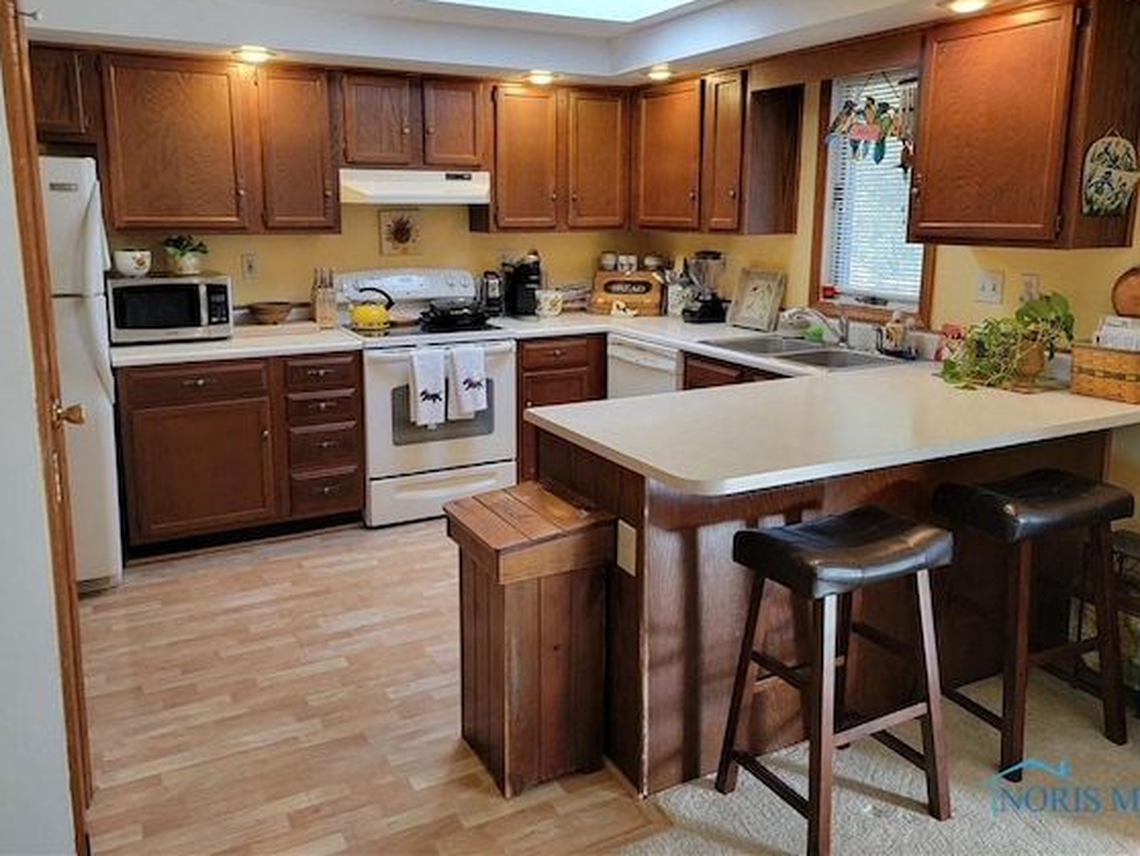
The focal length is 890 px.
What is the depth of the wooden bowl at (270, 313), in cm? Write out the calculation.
Endpoints: (248, 310), (292, 309)
Actual size ≈ 21.5 cm
Size in pixels = √((292 − 248)² + (310 − 309)²) = 44 px
Distance = focal length × actual size / size in pixels = 890 × 21.5 / 44 = 434.9 cm
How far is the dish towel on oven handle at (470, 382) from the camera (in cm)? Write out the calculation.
Endpoints: (467, 346), (467, 419)
Actual size ≈ 34.5 cm
Size in pixels = 419 − 346 = 73 px
Distance = focal length × actual size / size in pixels = 890 × 34.5 / 73 = 420.6 cm
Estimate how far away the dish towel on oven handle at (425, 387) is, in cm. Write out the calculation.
Endpoints: (427, 347), (427, 427)
Actual size ≈ 36.8 cm
Size in pixels = 427 − 347 = 80 px
Distance = focal length × actual size / size in pixels = 890 × 36.8 / 80 = 409.4 cm
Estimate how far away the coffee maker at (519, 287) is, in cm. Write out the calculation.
Endpoints: (530, 251), (531, 315)
Actual size ≈ 34.9 cm
Size in pixels = √((531 − 530)² + (315 − 251)²) = 64 px
Distance = focal length × actual size / size in pixels = 890 × 34.9 / 64 = 485.3 cm
